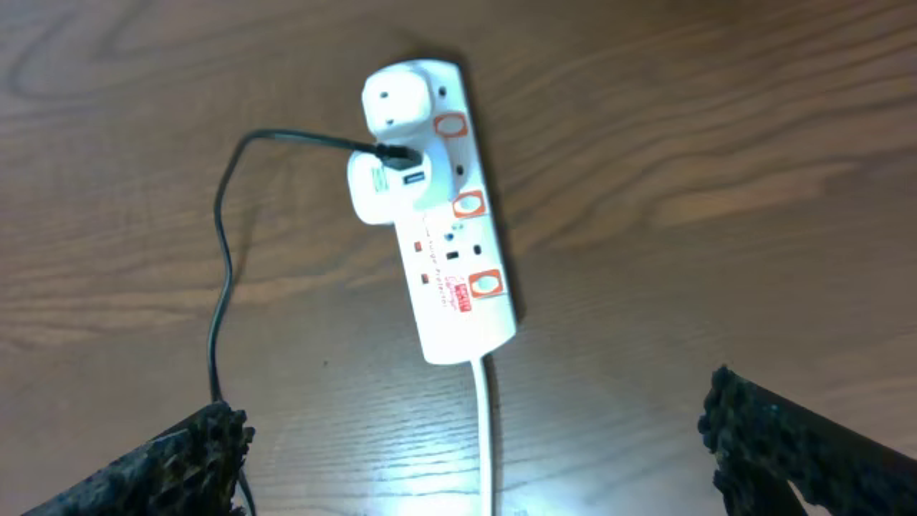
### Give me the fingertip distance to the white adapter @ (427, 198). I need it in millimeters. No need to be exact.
~204 millimetres

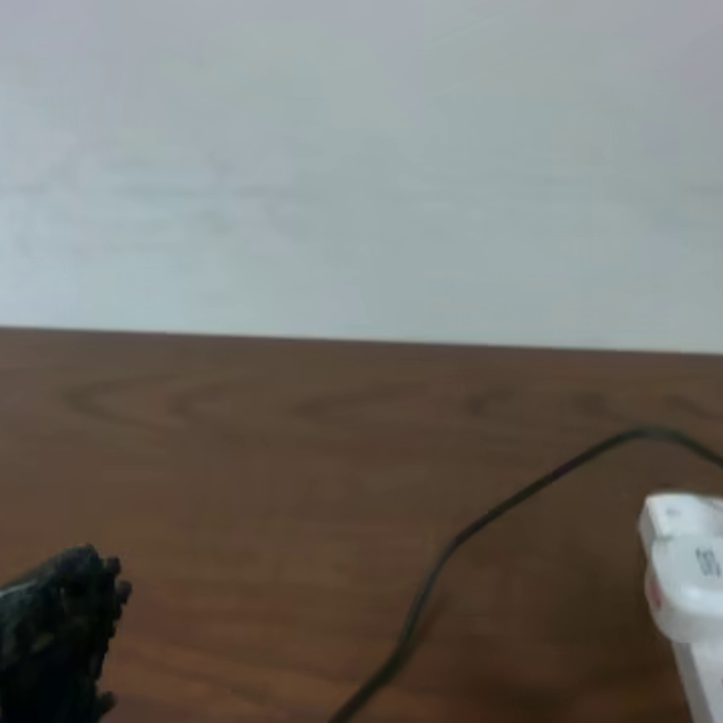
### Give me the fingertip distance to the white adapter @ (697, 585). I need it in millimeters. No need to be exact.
~272 millimetres

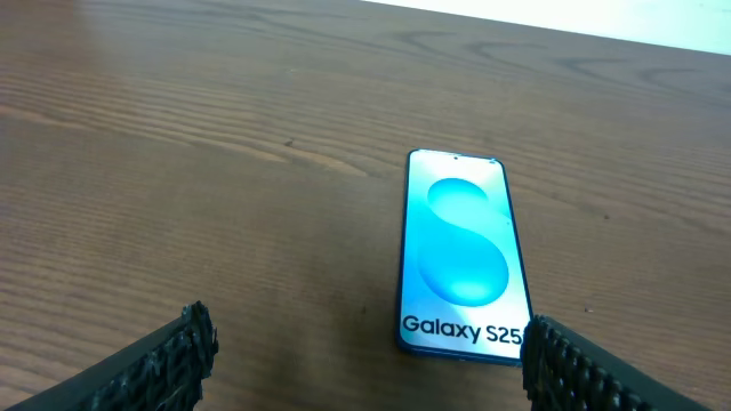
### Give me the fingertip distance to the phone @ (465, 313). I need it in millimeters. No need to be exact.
~120 millimetres

